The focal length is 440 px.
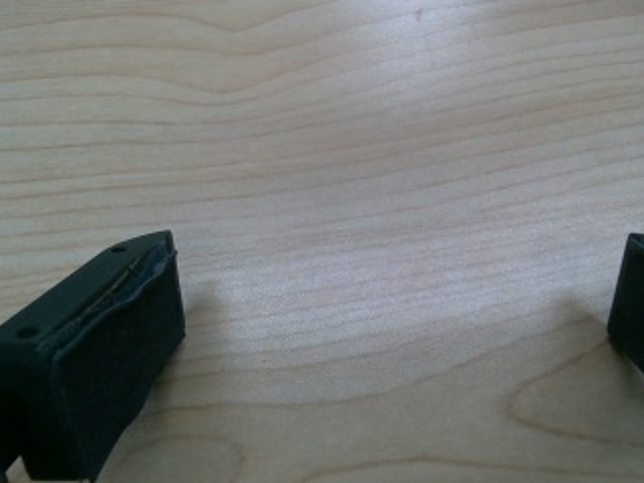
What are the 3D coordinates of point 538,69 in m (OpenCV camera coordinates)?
(0.084, -0.066, 0.162)

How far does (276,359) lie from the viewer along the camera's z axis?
122 millimetres

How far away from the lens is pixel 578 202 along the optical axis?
0.137 metres

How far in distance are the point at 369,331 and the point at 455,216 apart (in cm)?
4.7

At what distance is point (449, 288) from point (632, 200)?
7.0 cm

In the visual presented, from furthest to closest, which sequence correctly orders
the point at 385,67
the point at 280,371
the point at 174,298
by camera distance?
the point at 385,67 → the point at 280,371 → the point at 174,298

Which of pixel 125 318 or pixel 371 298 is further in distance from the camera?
pixel 371 298

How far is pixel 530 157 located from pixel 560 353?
6.6 centimetres

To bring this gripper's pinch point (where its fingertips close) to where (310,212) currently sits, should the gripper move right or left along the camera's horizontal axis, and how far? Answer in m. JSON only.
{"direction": "left", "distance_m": 0.021}

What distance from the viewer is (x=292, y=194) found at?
145 mm

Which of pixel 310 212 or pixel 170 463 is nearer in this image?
pixel 170 463

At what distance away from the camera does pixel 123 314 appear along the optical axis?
0.075m

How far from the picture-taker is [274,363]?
0.121m

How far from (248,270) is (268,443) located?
49 millimetres

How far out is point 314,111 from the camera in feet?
0.521

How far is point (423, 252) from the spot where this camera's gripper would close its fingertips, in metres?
0.025

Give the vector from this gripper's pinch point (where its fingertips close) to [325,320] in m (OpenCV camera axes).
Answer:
(-0.017, 0.016, 0.014)

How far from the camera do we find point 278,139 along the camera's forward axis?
0.154 meters

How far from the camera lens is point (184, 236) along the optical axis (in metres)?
0.140

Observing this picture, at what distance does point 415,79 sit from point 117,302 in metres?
0.134

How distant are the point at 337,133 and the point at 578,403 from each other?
111 millimetres

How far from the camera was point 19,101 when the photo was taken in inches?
6.68

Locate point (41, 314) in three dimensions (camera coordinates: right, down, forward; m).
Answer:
(-0.041, 0.011, 0.066)

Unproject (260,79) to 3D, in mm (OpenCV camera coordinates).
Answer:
(-23, -62, 168)

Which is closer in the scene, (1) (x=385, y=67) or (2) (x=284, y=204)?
(2) (x=284, y=204)

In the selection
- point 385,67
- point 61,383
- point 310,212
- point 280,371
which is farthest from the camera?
point 385,67

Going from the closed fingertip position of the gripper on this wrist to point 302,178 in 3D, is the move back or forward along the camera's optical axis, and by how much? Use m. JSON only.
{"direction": "forward", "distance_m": 0.035}
